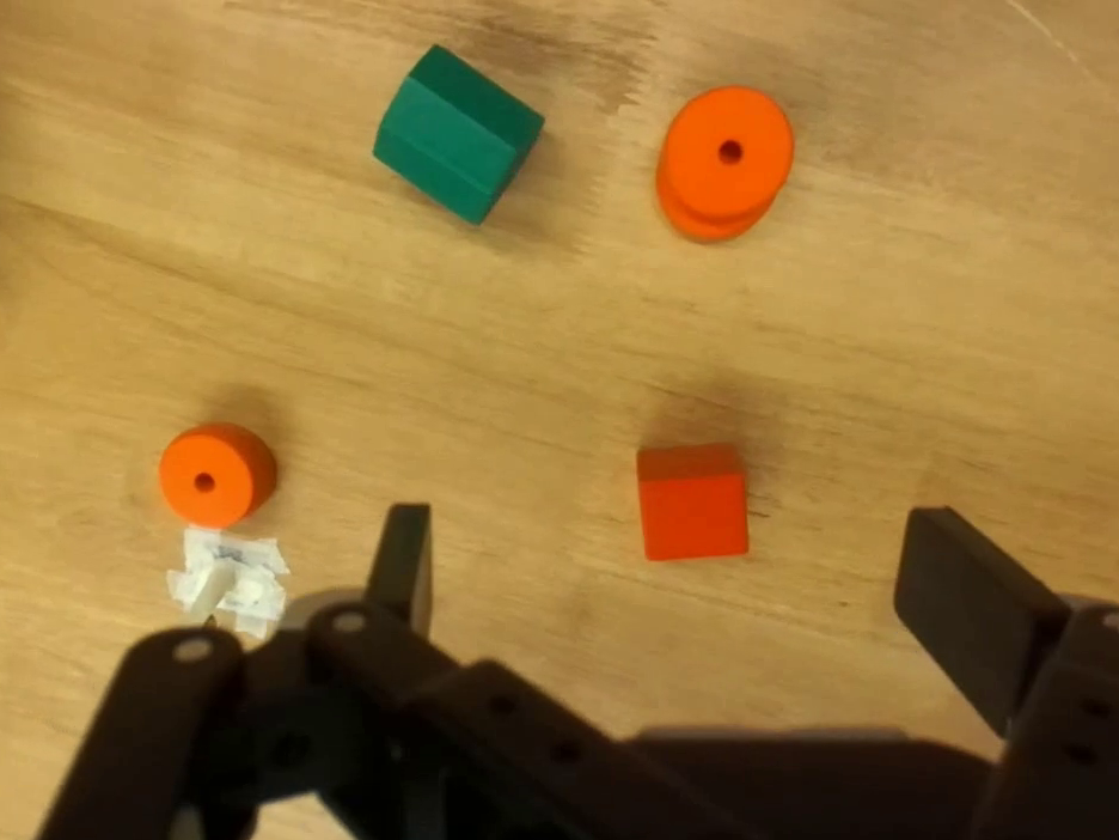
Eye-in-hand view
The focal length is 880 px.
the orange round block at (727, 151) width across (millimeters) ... 37
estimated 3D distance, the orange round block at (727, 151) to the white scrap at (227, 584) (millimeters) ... 235
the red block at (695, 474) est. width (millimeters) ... 32
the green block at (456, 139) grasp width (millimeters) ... 40
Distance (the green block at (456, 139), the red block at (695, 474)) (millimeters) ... 124
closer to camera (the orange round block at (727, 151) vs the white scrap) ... orange round block
